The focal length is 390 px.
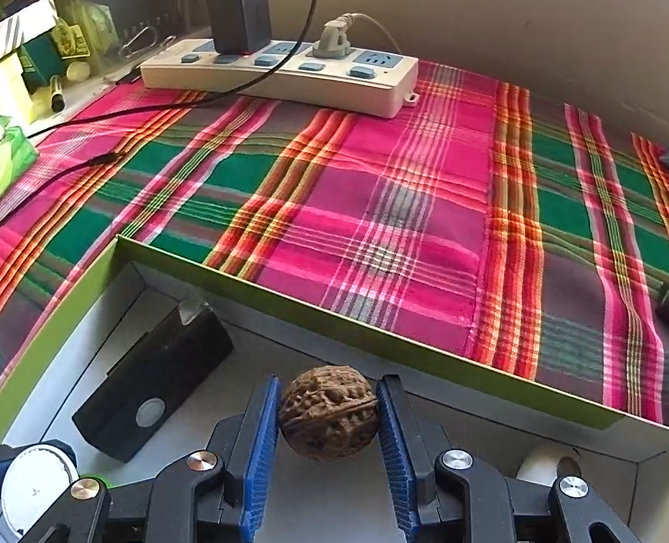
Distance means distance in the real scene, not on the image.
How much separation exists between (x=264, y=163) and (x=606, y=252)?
0.683 feet

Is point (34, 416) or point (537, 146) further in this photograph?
point (537, 146)

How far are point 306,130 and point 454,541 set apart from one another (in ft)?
0.79

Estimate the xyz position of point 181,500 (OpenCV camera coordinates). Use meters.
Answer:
(-0.029, 0.043, 0.061)

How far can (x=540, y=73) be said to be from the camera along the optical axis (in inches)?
13.48

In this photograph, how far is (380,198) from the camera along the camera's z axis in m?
0.20

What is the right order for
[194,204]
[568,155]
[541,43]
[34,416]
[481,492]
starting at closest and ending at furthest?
1. [481,492]
2. [34,416]
3. [194,204]
4. [568,155]
5. [541,43]

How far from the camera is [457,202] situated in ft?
0.68

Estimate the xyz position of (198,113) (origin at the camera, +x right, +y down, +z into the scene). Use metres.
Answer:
(-0.106, -0.125, 0.278)

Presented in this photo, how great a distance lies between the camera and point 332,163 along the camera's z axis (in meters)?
0.22

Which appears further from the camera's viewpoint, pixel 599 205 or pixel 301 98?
pixel 301 98

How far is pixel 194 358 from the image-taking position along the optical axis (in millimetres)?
130

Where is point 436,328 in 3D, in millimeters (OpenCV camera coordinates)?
(42, 23, 157)

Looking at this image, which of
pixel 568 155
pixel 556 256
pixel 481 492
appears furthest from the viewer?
pixel 568 155

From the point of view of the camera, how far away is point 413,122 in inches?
10.29

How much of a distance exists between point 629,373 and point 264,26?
1.175 ft

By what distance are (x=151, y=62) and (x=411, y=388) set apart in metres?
0.36

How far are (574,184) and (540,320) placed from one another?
0.405 feet

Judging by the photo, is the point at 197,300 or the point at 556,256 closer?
the point at 197,300

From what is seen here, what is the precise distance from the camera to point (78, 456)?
4.63 inches

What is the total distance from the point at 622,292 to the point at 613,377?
0.175 feet

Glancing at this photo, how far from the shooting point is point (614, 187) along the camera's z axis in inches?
8.86

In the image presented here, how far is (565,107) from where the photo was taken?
0.30 meters
